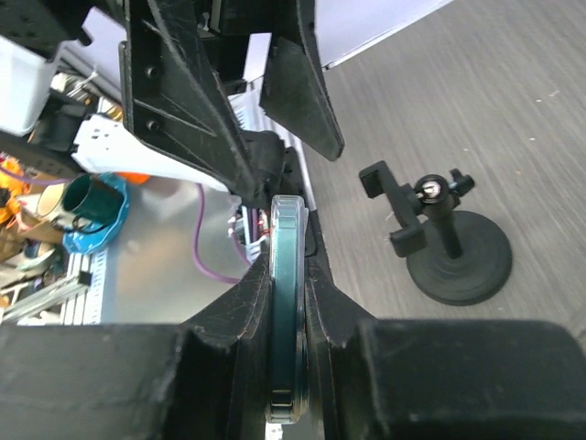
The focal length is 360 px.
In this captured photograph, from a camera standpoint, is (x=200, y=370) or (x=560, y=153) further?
(x=560, y=153)

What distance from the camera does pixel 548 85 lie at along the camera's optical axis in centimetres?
44.2

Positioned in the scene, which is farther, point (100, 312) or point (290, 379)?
point (100, 312)

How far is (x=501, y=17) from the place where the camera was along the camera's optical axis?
0.51 metres

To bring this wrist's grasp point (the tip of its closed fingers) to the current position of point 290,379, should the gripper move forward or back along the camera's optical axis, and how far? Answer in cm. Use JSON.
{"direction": "back", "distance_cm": 4.8}

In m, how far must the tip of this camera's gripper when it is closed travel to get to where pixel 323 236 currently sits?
0.36

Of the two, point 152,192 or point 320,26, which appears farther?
point 152,192

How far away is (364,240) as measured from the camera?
47.9 centimetres

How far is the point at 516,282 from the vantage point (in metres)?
0.38

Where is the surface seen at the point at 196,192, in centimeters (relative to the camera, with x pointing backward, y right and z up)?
(-67.9, -18.5, 5.2)

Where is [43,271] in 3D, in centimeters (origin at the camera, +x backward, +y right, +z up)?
(-212.6, -150.3, -31.3)

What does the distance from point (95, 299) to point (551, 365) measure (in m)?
0.79

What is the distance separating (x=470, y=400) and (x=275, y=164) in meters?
0.43

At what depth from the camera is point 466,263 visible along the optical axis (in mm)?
391

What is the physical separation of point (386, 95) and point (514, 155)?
210mm

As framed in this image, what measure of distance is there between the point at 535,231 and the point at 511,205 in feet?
0.13

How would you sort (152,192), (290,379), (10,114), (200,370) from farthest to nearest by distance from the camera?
1. (152,192)
2. (10,114)
3. (290,379)
4. (200,370)

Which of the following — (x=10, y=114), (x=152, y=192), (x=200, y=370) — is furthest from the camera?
(x=152, y=192)

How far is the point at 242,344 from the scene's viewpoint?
58mm

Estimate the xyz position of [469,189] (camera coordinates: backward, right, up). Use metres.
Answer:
(-0.281, 0.138, 0.024)

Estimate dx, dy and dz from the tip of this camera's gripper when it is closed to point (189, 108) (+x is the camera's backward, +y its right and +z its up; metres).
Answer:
(-0.034, -0.051, 0.075)

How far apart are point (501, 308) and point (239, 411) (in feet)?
1.28

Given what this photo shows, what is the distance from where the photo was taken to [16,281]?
88.38 inches

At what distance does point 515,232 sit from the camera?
395 millimetres

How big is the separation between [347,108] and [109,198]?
0.49 meters

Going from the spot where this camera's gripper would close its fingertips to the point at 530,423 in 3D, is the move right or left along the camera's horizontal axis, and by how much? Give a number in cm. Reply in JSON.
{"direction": "right", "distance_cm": 2.2}

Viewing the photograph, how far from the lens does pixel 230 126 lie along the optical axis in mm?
176
